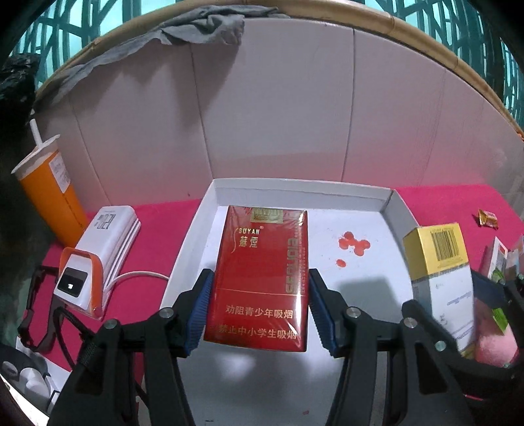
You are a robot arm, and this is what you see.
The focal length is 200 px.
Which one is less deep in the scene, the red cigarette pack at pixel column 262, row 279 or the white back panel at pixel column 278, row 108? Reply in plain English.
In the depth comparison of the red cigarette pack at pixel column 262, row 279 and the white back panel at pixel column 278, row 108, the closer one is the red cigarette pack.

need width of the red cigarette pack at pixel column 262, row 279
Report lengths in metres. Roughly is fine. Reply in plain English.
The physical width of the red cigarette pack at pixel column 262, row 279 comes out to 0.05 m.

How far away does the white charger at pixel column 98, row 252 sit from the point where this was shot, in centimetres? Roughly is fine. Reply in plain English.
The white charger at pixel column 98, row 252 lies at roughly 17 cm from the camera.

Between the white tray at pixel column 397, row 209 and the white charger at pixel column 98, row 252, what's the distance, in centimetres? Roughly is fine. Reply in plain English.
Straight-line distance, the white tray at pixel column 397, row 209 to the white charger at pixel column 98, row 252: 37 cm.

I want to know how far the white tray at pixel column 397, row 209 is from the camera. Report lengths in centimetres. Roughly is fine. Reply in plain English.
The depth of the white tray at pixel column 397, row 209 is 23 cm.

